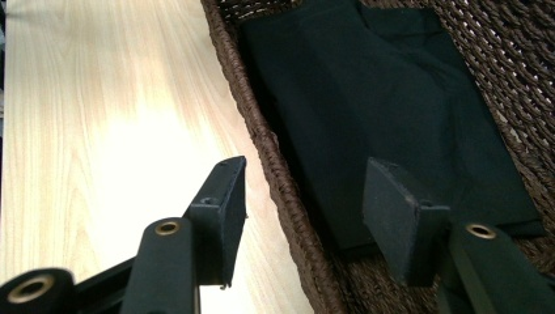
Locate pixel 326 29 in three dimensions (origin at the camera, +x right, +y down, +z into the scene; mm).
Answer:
(52, -134, 298)

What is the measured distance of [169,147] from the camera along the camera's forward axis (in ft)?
0.971

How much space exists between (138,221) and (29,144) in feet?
0.507

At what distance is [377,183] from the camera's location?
0.299ft

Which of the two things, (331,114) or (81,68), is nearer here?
(331,114)

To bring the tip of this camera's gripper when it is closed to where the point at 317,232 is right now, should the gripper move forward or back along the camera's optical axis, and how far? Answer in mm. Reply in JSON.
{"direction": "forward", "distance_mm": 134}

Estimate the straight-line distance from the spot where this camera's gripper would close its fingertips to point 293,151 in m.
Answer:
0.153

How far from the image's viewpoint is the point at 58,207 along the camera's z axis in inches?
10.58

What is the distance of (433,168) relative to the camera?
0.223 m

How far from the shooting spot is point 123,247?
0.253 meters

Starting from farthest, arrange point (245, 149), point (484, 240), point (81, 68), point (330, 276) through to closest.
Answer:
point (81, 68) → point (245, 149) → point (330, 276) → point (484, 240)

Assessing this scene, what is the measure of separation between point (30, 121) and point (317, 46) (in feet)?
1.053

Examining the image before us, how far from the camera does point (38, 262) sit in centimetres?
24.8

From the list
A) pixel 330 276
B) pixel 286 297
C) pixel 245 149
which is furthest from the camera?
pixel 245 149

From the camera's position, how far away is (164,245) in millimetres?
62

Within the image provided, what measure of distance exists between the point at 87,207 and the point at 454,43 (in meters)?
0.421

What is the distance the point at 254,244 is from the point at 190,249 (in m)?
0.202

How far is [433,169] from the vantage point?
222mm

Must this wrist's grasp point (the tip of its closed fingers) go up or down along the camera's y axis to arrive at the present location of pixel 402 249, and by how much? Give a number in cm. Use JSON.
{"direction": "down", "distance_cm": 1.8}

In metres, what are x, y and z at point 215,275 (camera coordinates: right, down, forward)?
(-0.016, 0.031, 0.075)

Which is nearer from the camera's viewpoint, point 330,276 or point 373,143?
point 330,276

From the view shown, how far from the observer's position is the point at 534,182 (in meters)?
0.269

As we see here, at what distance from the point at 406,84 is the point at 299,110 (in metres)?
0.099

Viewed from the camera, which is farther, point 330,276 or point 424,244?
point 330,276

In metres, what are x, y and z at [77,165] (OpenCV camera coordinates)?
(-0.203, 0.009, 0.287)

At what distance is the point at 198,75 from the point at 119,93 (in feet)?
0.300

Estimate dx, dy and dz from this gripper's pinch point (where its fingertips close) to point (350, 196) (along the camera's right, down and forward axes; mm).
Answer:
(51, 26, 120)
